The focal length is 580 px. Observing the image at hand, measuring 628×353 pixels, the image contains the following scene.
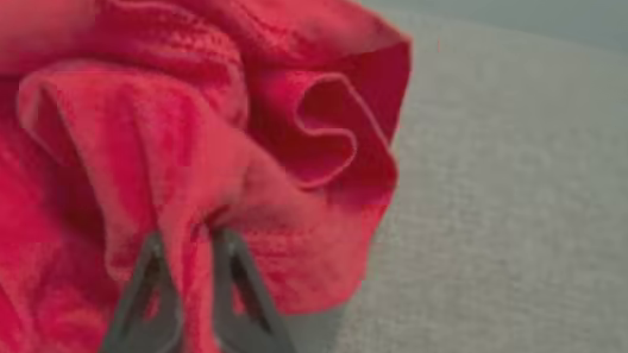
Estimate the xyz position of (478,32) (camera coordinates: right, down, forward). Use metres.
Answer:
(0.083, -0.074, 0.323)

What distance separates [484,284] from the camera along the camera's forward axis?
7.32 inches

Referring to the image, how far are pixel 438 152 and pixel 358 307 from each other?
0.274 ft

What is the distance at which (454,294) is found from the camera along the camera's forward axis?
7.17 inches

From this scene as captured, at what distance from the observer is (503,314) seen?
179 millimetres

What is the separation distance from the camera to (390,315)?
0.172 meters

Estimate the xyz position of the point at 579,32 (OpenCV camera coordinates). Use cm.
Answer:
(25.5, -13.9, 62.5)

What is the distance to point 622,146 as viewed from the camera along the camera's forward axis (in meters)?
0.254

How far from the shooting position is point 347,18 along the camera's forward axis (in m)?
0.138

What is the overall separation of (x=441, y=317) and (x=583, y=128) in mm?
127

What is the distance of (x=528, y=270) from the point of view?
0.193 meters

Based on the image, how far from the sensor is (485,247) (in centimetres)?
19.8

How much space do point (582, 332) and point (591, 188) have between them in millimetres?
69

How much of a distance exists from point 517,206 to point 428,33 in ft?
0.421

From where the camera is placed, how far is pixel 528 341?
173 mm

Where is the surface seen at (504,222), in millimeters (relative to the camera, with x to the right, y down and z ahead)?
(63, 16, 209)
